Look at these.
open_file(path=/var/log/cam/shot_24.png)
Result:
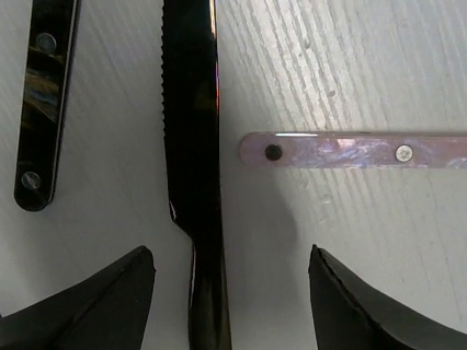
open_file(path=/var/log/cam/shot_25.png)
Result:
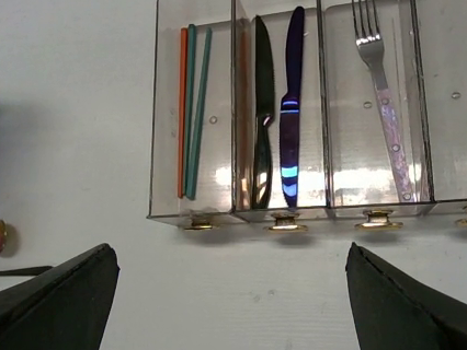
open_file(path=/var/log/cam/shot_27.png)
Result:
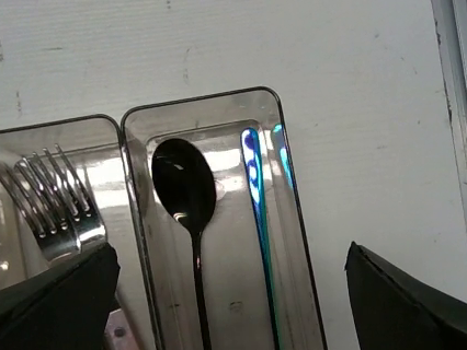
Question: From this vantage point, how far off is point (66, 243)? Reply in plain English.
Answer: Roughly 256 millimeters.

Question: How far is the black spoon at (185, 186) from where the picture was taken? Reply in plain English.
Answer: That's 248 millimeters.

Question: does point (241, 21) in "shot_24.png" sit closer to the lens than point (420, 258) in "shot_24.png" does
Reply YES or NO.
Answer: YES.

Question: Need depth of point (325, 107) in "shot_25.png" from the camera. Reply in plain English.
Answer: It's roughly 424 millimeters from the lens.

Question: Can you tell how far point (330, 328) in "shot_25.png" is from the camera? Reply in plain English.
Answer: Close to 378 millimeters.

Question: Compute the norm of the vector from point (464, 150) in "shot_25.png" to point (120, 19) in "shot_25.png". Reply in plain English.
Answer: Around 403 millimeters, point to point.

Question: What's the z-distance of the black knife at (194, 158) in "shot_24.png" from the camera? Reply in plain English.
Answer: About 151 millimeters.

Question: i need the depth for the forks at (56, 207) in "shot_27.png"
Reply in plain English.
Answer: 257 millimeters, roughly.

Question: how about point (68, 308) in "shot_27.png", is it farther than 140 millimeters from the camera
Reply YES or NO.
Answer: NO.

